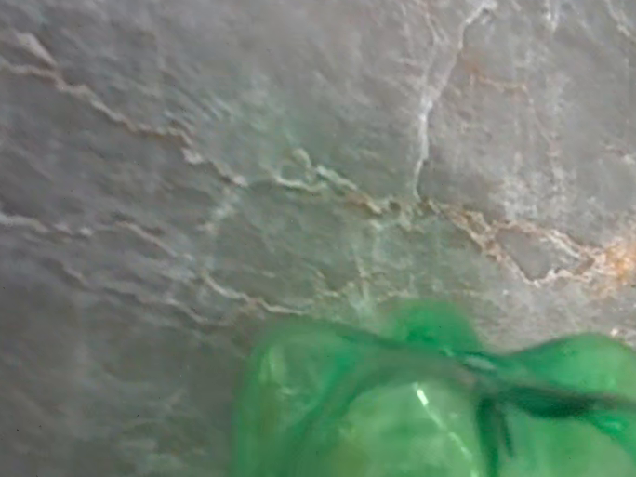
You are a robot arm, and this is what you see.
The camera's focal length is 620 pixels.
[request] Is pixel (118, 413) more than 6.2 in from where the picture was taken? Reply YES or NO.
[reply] NO
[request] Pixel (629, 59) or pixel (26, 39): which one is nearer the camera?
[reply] Pixel (26, 39)
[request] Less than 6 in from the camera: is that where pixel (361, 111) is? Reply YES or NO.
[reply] YES
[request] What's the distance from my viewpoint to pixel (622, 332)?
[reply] 5.6 in
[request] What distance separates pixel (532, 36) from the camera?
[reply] 5.1 in
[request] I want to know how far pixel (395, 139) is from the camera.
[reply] 4.5 in
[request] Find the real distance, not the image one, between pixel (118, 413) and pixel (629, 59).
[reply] 5.1 in
